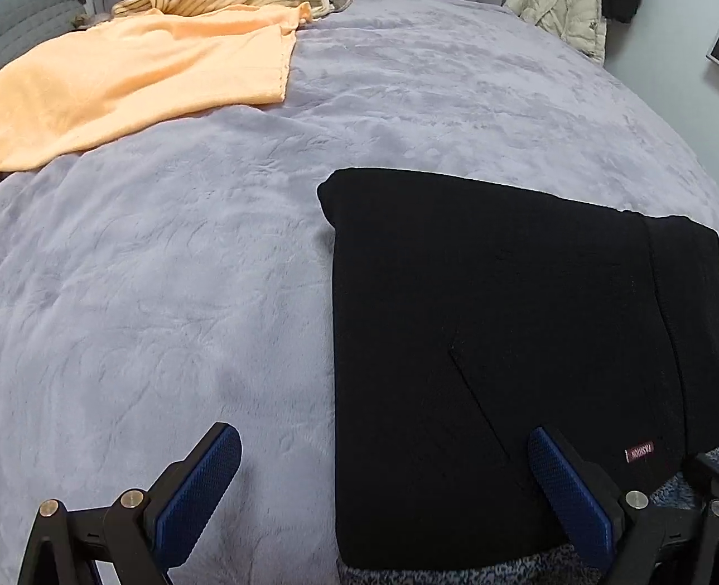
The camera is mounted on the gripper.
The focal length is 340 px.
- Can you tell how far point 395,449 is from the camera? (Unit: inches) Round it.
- Maybe 4 inches.
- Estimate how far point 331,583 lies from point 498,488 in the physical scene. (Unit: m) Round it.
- The distance is about 0.08 metres.
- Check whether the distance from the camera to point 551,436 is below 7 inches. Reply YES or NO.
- YES
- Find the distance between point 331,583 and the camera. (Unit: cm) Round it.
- It's about 10 centimetres away.
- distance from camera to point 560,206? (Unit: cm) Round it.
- Roughly 16 centimetres from the viewpoint.
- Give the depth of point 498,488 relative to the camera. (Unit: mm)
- 93 millimetres, roughly.
